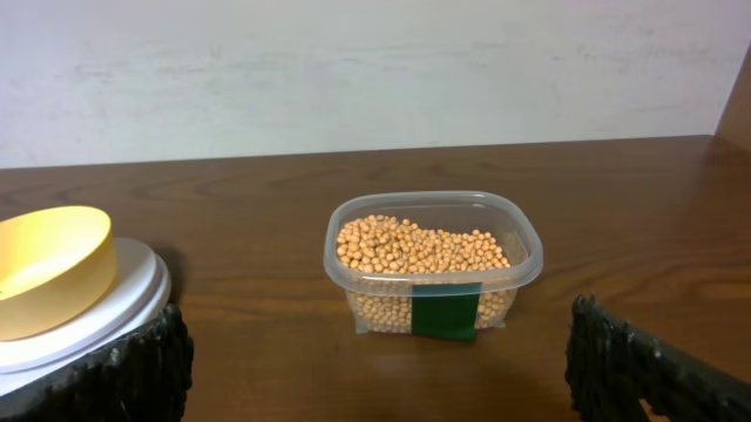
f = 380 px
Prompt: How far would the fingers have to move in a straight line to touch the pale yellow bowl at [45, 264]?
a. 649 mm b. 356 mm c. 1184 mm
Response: b. 356 mm

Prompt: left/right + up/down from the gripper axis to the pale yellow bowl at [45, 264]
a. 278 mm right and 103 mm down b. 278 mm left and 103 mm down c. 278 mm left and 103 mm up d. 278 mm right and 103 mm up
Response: b. 278 mm left and 103 mm down

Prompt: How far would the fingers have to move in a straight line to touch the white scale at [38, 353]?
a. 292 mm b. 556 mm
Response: a. 292 mm

